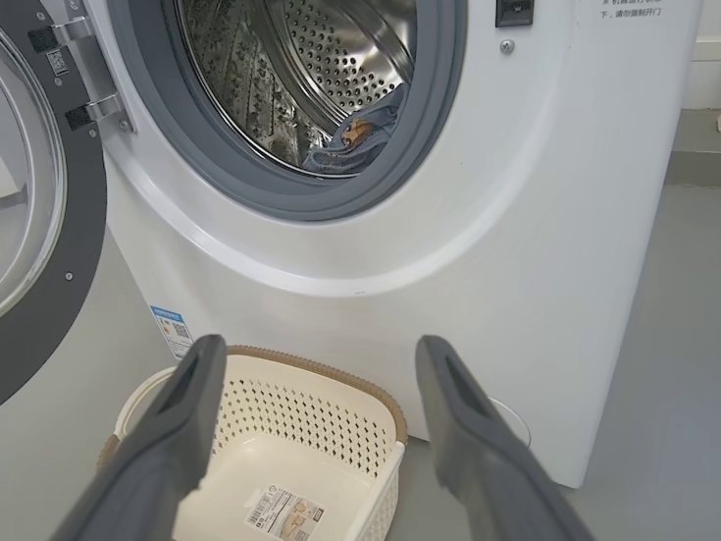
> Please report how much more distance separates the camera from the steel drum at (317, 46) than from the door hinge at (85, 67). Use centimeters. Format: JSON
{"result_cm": 23.2}
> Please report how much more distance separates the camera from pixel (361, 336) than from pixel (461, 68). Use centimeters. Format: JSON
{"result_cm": 17.3}
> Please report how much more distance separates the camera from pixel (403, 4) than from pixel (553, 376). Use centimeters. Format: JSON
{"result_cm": 20.3}
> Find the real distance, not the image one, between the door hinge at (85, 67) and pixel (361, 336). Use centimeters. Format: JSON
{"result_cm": 38.3}
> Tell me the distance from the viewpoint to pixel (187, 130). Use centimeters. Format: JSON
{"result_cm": 47.0}
